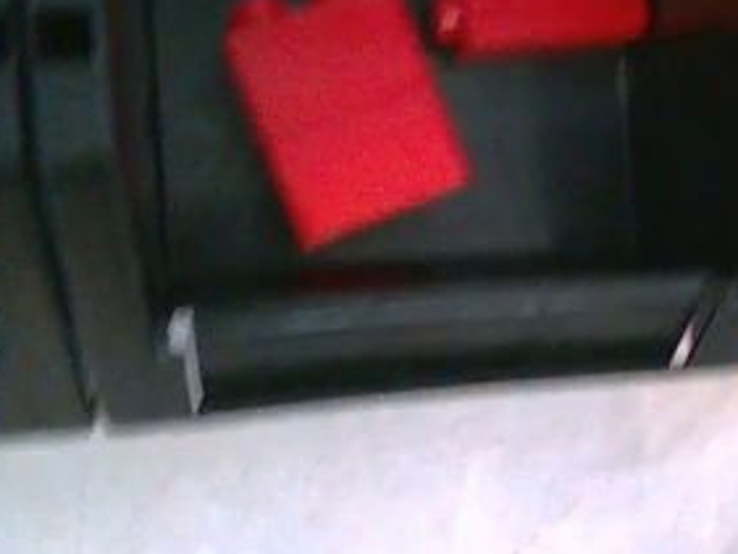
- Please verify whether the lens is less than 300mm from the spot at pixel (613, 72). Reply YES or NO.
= YES
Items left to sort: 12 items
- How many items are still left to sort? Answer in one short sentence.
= There are 12 items left to sort.
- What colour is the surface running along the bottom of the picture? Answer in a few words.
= White, slightly pinkish
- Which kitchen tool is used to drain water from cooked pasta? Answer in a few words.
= A colander or strainer
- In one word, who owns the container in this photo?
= Unknown
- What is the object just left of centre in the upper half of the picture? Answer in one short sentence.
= It is a bright red, roughly rectangular object with a slanted lower edge.
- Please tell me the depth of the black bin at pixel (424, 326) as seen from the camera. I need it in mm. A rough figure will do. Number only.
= 178
